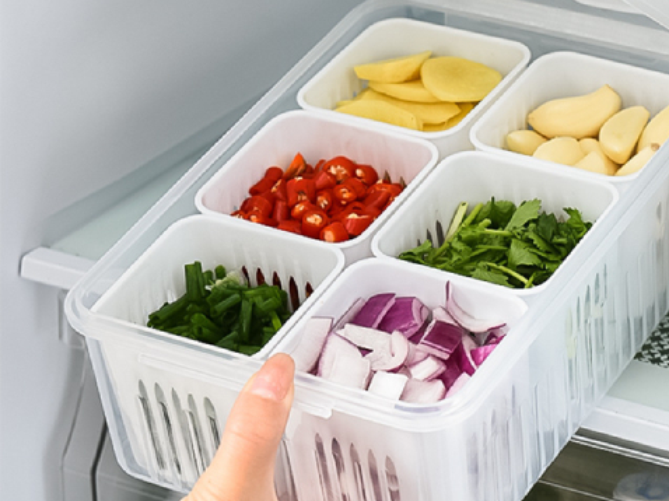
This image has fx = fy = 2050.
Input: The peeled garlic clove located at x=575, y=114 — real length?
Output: 0.044m
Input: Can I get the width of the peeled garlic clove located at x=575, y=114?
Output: 0.020m
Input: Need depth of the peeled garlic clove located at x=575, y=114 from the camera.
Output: 0.970m
